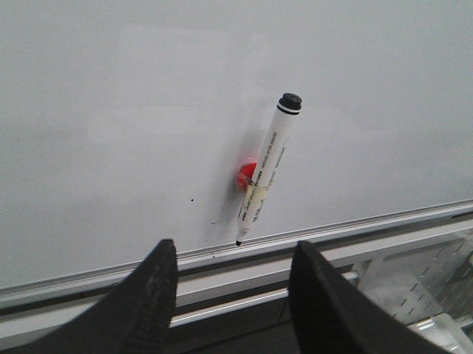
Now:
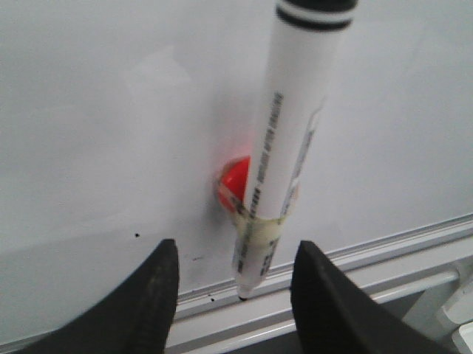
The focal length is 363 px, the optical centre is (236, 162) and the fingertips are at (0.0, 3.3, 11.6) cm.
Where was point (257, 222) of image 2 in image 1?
[257, 188]
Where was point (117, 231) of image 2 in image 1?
[184, 196]
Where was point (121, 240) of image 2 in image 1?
[183, 203]
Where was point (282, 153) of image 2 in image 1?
[273, 155]
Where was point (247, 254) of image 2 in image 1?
[249, 207]
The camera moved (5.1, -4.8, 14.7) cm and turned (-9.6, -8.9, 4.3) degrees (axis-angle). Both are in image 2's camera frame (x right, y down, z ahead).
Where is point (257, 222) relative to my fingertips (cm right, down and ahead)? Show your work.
Match in image 1: (257, 188)
Lens distortion: small
With the camera's turn undone = (257, 188) rotated by (9.6, 8.9, -4.3) degrees = (314, 123)
Disparity in y = 123 − 222 = -99 px
Pixels from centre = 123 − 162 = -39 px
Depth = (focal length × move down − pixels from centre × move ahead) / disparity = (363 × (-4.8) − (-39) × 14.7) / (-99) = (-1742.4 − (-573.3)) / (-99) = -1169.1 / (-99) = 11.8 cm
Right of the camera = (x − centre x) × depth / focal length = (257 − 236) × 11.8 / 363 = 0.7 cm
Down from the camera = (y − centre y) × depth / focal length = (222 − 162) × 11.8 / 363 = 2.0 cm
Offset = (right, down, depth) − fingertips = (0.7, 2.0, 11.8) − (0.0, 3.3, 11.6) = (0.7, -1.3, 0.2) cm
Between the fingers? maybe
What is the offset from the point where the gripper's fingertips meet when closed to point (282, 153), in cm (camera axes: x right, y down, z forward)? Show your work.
Match in image 1: (273, 155)
Lens distortion: small
With the camera's turn undone = (273, 155) rotated by (9.6, 8.9, -4.3) degrees = (330, 87)
Disparity in y = 87 − 153 = -66 px
Pixels from centre = 87 − 162 = -75 px
Depth = (focal length × move down − pixels from centre × move ahead) / disparity = (363 × (-4.8) − (-75) × 14.7) / (-66) = (-1742.4 − (-1102.5)) / (-66) = -639.9 / (-66) = 9.7 cm
Right of the camera = (x − centre x) × depth / focal length = (282 − 236) × 9.7 / 363 = 1.2 cm
Down from the camera = (y − centre y) × depth / focal length = (153 − 162) × 9.7 / 363 = -0.2 cm
Offset = (right, down, depth) − fingertips = (1.2, -0.2, 9.7) − (0.0, 3.3, 11.6) = (1.2, -3.5, -1.9) cm
Between the fingers? no
